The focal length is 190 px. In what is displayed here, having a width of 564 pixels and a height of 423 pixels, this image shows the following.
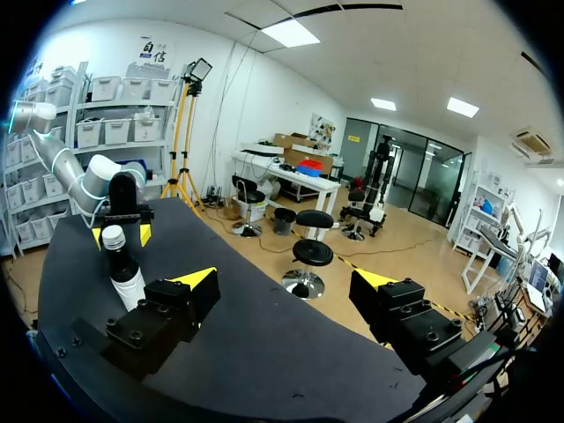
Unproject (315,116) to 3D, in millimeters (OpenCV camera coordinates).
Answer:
(643, -2061, 3711)

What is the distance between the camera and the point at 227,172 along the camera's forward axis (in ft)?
8.913

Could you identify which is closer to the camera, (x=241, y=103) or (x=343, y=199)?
(x=241, y=103)

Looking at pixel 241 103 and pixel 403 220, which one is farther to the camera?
pixel 403 220

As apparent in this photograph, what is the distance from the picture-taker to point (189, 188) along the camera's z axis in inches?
90.48

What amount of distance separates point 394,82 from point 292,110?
195.8 centimetres

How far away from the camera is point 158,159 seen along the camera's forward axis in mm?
1810

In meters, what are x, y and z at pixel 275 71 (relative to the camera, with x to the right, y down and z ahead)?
(-0.193, -2.332, 2.502)

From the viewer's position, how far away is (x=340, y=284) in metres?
1.506

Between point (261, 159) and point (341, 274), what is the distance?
63.49 inches

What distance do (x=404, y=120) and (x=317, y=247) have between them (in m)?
4.380

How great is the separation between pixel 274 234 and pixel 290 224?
0.727ft

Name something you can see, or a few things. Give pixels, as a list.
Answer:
- bottle (126, 275)

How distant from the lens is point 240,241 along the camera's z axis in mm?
1864

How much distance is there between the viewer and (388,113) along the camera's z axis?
3.659m

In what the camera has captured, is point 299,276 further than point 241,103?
No

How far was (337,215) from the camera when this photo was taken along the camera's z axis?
3.040 m

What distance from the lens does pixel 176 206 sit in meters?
0.733
